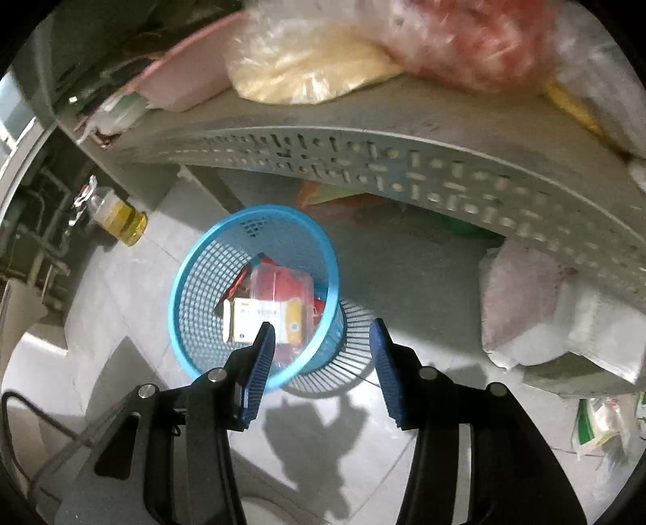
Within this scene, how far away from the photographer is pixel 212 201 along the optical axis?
0.736 m

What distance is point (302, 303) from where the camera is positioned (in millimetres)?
412

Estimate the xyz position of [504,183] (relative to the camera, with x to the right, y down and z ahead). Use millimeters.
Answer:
(93, -42, 95)

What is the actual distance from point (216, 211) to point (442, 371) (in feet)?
2.358

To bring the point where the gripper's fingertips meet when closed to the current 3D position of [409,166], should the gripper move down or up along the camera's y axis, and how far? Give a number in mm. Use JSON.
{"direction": "up", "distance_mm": 93}

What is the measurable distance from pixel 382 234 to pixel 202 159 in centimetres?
36.5

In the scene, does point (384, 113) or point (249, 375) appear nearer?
point (249, 375)

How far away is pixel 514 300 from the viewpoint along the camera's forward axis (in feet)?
0.867

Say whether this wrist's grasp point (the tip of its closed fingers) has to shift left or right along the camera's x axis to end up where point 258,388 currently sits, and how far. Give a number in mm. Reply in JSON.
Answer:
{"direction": "left", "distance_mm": 25}

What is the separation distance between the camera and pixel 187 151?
0.840ft

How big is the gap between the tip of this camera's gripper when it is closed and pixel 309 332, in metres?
0.284

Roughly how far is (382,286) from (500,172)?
1.219ft

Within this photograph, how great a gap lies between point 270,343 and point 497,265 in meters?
0.329

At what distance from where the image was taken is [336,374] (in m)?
0.408

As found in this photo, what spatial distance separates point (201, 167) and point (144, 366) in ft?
1.886

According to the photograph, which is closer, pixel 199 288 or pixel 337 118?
pixel 337 118

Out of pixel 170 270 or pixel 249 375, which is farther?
pixel 170 270

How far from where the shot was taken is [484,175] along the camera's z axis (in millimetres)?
99

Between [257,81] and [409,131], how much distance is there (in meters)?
0.146

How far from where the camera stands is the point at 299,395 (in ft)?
1.344

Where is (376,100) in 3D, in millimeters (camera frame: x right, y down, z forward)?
(34, -100, 123)

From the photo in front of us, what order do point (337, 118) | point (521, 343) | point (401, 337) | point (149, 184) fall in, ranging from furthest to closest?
point (149, 184) → point (401, 337) → point (521, 343) → point (337, 118)

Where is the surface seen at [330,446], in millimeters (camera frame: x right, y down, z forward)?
(18, 313, 352)

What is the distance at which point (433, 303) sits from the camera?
0.408 meters

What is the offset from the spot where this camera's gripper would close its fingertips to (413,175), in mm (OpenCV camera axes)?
(53, -90, 1)

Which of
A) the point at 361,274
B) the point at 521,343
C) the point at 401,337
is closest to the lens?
the point at 521,343

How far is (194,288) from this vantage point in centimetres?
34.9
